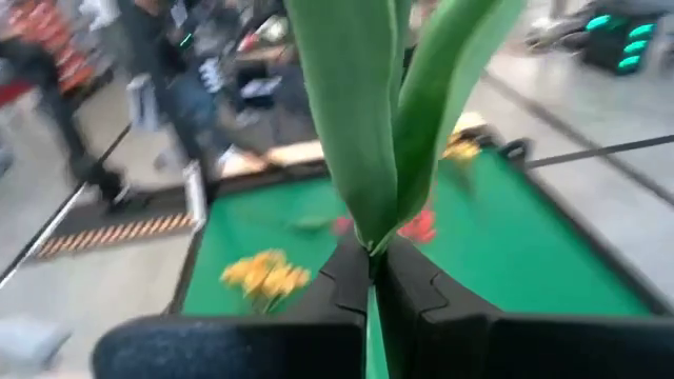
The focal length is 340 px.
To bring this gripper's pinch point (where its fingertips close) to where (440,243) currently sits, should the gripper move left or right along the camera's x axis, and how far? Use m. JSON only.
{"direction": "right", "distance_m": 0.187}

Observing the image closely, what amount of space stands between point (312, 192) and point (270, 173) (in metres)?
0.142

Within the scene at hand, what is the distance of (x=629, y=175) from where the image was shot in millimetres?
1887

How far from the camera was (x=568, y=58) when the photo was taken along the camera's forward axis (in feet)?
10.816

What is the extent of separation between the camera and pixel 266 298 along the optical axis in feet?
1.876

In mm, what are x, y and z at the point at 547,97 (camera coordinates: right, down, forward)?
(1731, -732, 2765)

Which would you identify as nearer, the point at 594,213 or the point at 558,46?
the point at 594,213

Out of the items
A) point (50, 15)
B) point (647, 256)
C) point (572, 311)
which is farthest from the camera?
point (50, 15)

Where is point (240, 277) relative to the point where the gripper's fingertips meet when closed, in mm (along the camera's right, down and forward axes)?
(-182, 145, 501)

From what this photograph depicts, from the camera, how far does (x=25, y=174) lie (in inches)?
121.19

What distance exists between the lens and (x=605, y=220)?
1.662 m

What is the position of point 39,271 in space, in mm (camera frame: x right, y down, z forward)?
(-1754, 500, 1994)

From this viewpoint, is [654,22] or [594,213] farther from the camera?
[654,22]

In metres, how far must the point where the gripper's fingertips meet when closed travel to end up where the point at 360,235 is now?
0.016

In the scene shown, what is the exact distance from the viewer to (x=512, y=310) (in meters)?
0.513

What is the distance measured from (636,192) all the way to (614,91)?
4.355ft

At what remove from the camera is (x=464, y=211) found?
697 millimetres

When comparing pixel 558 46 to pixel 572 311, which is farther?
pixel 558 46

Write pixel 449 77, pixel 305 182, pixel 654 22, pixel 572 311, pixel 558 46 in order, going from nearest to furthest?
pixel 449 77 → pixel 572 311 → pixel 305 182 → pixel 654 22 → pixel 558 46

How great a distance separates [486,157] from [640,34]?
118.11 inches

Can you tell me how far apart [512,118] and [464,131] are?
1996mm

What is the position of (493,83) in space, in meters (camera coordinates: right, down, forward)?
(1.460, -0.955, 3.137)

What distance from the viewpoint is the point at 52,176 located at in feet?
9.740

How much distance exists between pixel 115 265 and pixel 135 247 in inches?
5.64

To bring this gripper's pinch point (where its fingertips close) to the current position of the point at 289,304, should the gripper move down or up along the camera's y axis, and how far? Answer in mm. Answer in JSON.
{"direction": "down", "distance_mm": 184}

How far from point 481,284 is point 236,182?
625 mm

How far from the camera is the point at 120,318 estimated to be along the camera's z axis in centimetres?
162.2
